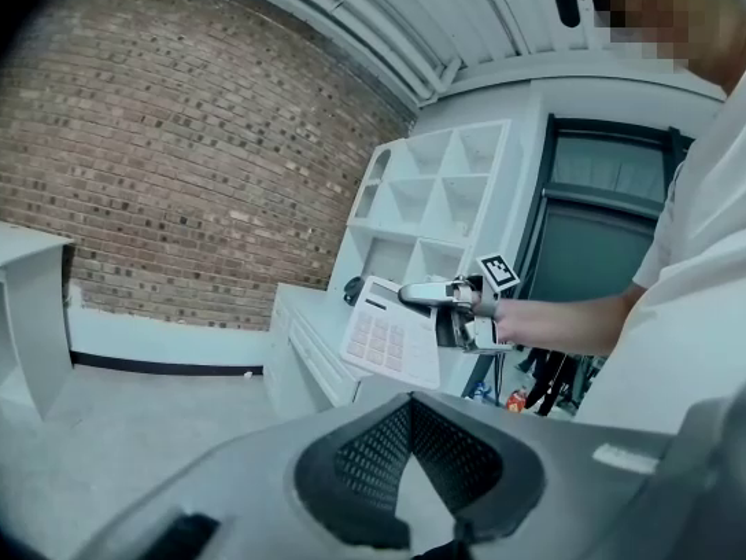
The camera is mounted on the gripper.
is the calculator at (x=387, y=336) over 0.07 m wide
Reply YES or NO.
YES.
